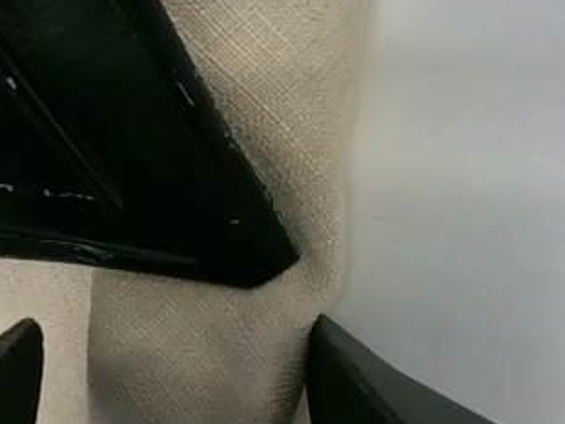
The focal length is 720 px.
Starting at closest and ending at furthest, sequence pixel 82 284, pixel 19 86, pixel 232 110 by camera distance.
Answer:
pixel 19 86
pixel 232 110
pixel 82 284

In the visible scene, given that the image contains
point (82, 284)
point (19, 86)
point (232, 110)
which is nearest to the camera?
point (19, 86)

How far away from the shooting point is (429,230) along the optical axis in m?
0.145

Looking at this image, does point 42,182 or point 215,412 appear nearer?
point 42,182

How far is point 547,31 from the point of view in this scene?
0.137m

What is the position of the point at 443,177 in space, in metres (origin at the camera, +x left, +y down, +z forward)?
(-0.030, -0.006, 0.144)

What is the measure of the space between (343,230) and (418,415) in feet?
0.188

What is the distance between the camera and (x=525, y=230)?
0.452 feet

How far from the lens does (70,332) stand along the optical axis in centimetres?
18.0

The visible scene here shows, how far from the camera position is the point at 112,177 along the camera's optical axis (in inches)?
4.45

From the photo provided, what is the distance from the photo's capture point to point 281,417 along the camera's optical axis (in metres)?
0.144

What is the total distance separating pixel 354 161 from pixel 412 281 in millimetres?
27

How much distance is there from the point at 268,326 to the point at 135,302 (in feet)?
0.088

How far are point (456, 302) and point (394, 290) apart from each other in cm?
1.2

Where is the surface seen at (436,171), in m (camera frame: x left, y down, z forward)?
(-0.029, -0.008, 0.145)

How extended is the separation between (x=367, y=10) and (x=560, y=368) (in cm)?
7.7

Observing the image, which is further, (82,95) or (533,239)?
(533,239)

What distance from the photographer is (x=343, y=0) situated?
14.4 cm

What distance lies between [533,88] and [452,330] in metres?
0.047

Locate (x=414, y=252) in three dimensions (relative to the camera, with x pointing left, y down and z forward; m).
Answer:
(-0.025, 0.008, 0.146)

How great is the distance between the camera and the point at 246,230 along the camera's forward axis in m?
0.129

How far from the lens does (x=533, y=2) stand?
0.138m
